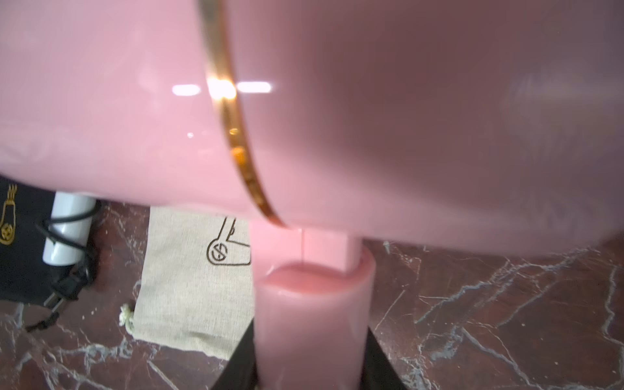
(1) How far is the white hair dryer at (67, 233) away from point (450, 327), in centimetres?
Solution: 40.6 cm
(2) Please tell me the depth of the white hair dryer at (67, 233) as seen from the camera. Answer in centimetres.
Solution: 24.4 cm
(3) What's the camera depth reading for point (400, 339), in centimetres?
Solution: 20.6 cm
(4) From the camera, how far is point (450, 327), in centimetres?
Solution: 19.9 cm
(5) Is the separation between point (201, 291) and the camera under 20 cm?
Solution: no
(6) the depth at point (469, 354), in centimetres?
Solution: 19.5 cm
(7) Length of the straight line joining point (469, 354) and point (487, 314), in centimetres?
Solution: 3.7 cm
